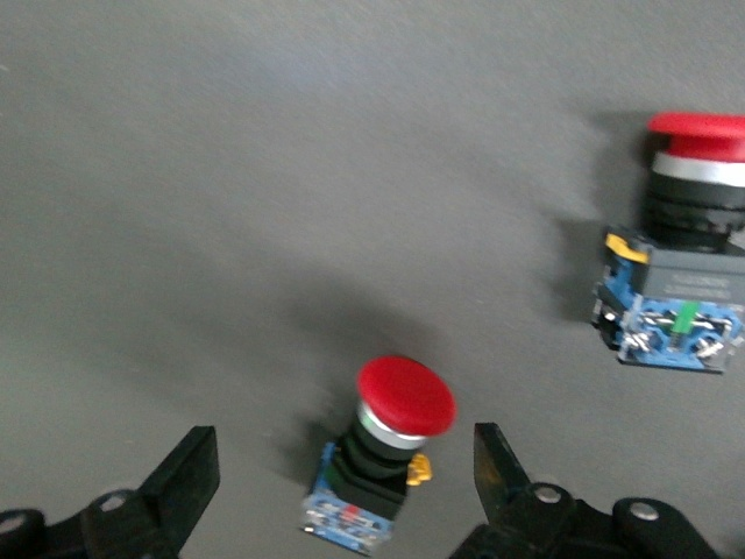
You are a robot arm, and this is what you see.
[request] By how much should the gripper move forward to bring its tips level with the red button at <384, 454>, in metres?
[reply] About 0.007 metres, forward only.
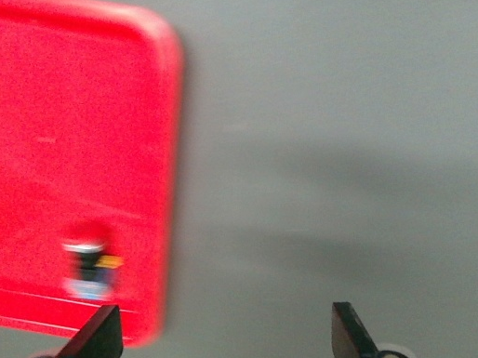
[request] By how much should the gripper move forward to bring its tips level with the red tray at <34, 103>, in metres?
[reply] About 0.172 metres, forward only.
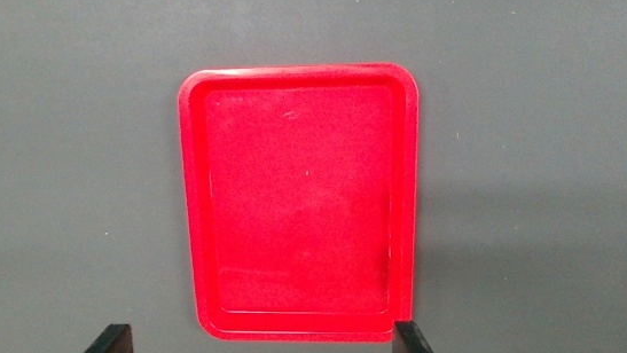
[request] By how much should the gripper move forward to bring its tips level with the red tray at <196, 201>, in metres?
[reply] About 0.368 metres, forward only.
